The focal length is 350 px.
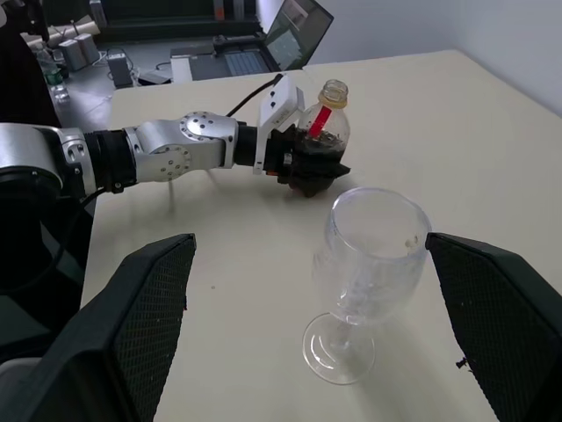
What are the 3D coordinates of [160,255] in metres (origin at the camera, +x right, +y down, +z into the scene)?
(-0.026, 0.010, 0.079)

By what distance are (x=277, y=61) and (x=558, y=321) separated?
3.306 ft

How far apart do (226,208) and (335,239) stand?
0.277m

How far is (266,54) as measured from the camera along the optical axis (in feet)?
3.283

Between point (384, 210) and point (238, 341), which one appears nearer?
point (384, 210)

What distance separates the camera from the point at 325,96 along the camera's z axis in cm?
38.4

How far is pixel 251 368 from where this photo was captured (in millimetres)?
312

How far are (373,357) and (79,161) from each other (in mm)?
333

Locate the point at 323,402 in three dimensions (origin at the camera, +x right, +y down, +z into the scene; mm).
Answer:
(41, 163, 292)

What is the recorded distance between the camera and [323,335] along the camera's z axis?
1.092 feet

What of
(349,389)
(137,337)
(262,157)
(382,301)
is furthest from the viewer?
(262,157)

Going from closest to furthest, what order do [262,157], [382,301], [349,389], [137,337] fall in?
[137,337], [382,301], [349,389], [262,157]

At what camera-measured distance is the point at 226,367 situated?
31.2cm

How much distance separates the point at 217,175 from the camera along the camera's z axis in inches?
19.50

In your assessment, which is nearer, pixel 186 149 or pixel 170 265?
pixel 170 265

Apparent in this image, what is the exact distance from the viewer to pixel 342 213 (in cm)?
20.2

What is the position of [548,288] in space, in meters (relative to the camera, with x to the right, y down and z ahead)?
(0.053, 0.015, 0.066)

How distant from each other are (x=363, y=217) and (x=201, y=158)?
24.3cm

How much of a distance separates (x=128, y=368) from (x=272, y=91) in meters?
0.365

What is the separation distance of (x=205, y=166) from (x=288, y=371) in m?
0.238

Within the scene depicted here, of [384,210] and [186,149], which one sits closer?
[384,210]

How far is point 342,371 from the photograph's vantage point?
0.309 meters

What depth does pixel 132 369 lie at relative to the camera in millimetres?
62
